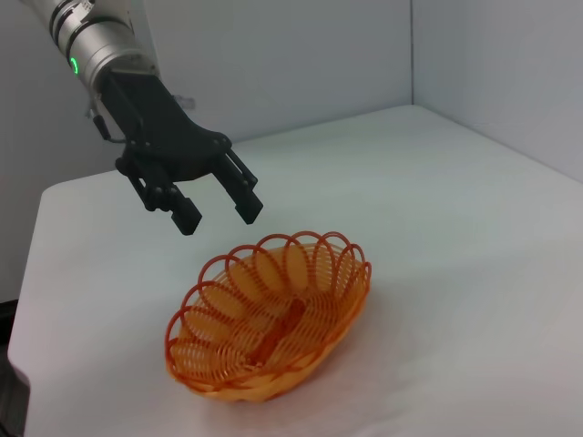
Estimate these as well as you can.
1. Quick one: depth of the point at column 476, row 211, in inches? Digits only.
22.5
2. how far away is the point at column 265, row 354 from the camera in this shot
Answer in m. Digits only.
0.423
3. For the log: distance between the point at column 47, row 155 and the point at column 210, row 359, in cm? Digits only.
81.0
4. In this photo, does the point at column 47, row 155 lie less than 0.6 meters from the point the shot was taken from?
no
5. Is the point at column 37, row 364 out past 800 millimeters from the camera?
no
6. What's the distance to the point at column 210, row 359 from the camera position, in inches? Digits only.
16.6
